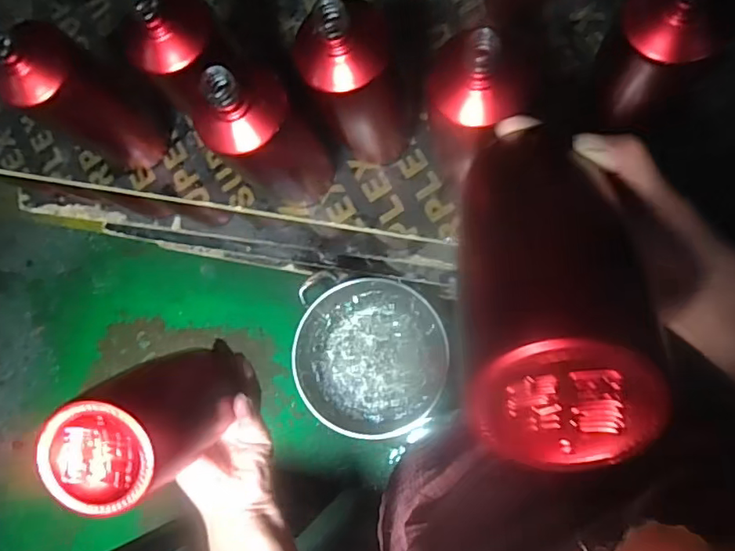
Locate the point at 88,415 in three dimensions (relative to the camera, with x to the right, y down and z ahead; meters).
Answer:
(-0.166, 0.085, 0.325)

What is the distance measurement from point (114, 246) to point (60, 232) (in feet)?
0.57

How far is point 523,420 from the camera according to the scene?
20.3cm

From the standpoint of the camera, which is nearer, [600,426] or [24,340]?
[600,426]

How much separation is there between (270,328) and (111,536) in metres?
0.74

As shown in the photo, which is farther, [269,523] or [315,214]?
[315,214]

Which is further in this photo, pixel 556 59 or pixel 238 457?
pixel 556 59

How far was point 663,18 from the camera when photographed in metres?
0.40

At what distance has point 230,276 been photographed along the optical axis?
1.43 metres

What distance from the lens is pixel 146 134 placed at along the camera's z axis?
0.64m

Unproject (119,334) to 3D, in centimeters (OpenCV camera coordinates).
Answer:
(-67.5, 16.9, 150.2)

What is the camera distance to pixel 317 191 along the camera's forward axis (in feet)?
1.98

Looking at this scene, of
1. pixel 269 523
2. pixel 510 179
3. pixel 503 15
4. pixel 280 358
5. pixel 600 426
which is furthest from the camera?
pixel 280 358

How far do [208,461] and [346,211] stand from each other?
293mm

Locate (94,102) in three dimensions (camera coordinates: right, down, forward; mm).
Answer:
(-286, -179, 597)

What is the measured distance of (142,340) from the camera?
1.48 m

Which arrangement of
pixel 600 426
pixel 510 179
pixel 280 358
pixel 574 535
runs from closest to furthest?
pixel 600 426 → pixel 574 535 → pixel 510 179 → pixel 280 358

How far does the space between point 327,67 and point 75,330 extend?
1.39 metres

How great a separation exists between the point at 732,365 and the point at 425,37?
1.576 feet

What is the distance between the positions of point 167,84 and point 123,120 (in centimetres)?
15.3

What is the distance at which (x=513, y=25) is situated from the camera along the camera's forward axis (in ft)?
1.88

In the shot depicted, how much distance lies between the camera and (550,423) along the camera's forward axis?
203mm

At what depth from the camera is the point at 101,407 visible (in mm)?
323
